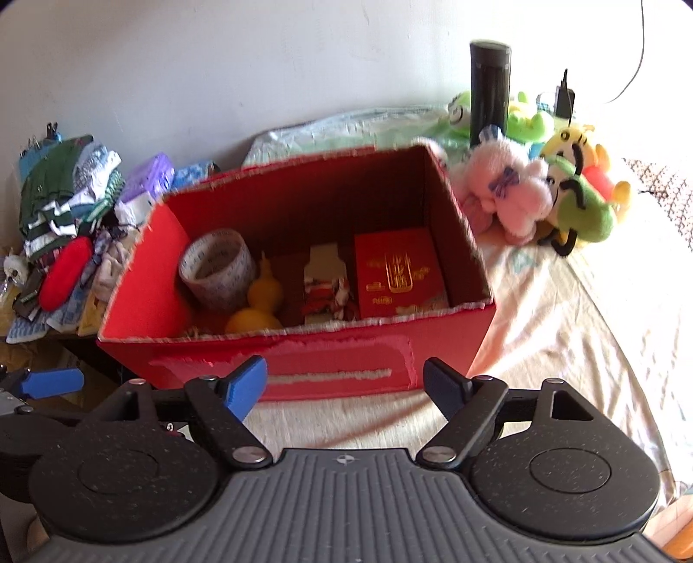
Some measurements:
Give a pixel on any box, and its distance along the optical axis in centimetres.
[299, 368], 22.1 cm
From the camera, how far is the surface at [353, 142] in centimetres?
56.4 cm
